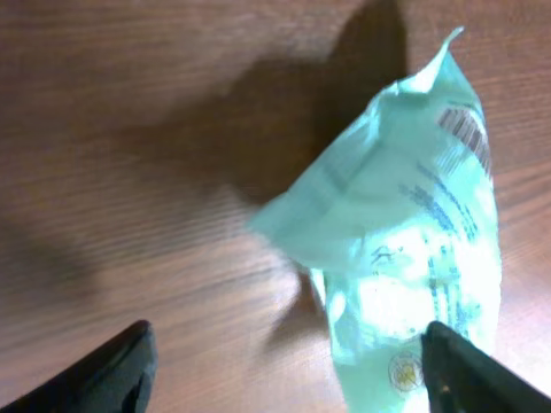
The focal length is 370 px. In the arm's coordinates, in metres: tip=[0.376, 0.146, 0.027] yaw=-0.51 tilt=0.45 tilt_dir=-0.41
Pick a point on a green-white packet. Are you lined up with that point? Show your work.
Green-white packet: pixel (382, 218)
Going straight down, the gripper lands at: (240, 277)
Gap right in the picture ≈ 0.029 m
Gap up in the picture ≈ 0.029 m
Picture right, in the arm's axes = (cos(yaw), sin(yaw)) = (cos(-0.51), sin(-0.51)) = (0.873, -0.488)
Picture up, in the arm's axes = (-sin(yaw), cos(yaw)) = (0.488, 0.873)
Move = gap right × picture right + gap up × picture up = 0.029 × (0.873, -0.488) + 0.029 × (0.488, 0.873) = (0.039, 0.011) m
Goal = tip + move = (0.376, 0.146) + (0.039, 0.011) = (0.415, 0.157) m
Distance to move = √(0.039² + 0.011²) = 0.041 m
Lined up (within 0.02 m)? 0.041 ≥ 0.02, so no
